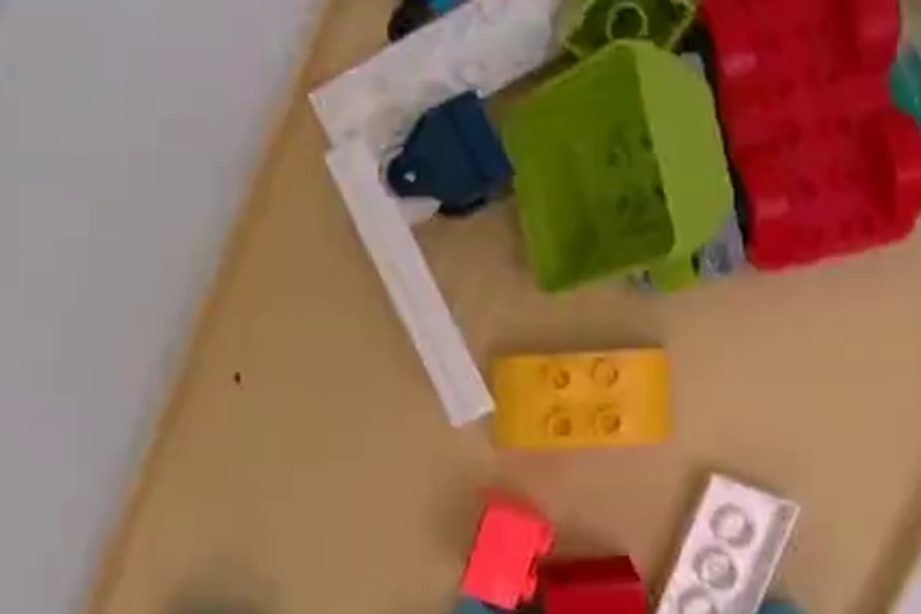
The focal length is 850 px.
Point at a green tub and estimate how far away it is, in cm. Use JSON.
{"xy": [619, 169], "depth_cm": 25.0}
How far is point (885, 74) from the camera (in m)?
0.26
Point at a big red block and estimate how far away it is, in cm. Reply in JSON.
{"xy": [813, 104], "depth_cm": 26.2}
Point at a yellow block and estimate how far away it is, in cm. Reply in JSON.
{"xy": [578, 398], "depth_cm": 28.6}
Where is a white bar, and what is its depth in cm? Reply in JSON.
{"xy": [409, 286], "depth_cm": 26.9}
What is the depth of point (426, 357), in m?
0.27
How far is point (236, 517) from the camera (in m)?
0.33
